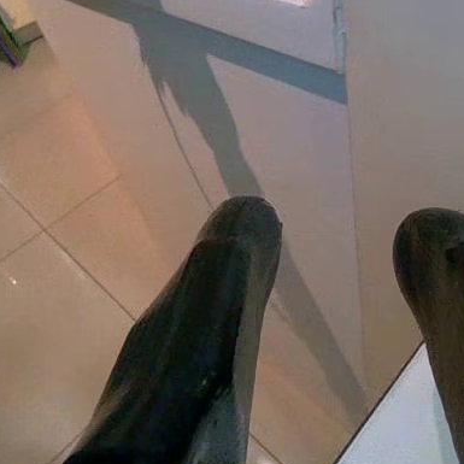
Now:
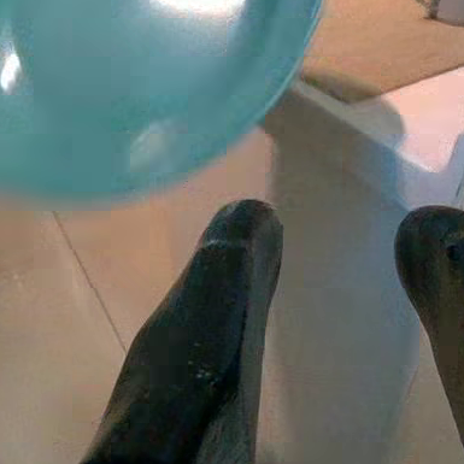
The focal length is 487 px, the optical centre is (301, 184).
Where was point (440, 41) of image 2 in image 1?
out of view
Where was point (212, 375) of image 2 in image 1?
on the gripper
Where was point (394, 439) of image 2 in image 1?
[359, 301]
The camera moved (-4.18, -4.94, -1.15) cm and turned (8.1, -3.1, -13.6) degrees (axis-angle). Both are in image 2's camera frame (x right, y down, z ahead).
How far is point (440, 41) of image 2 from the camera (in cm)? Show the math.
In image 1: out of view, so can't triangulate
Estimated depth ≈ 47.8 cm
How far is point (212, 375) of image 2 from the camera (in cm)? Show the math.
In image 1: it moves with the camera, so can't triangulate
Estimated depth ≈ 5.7 cm
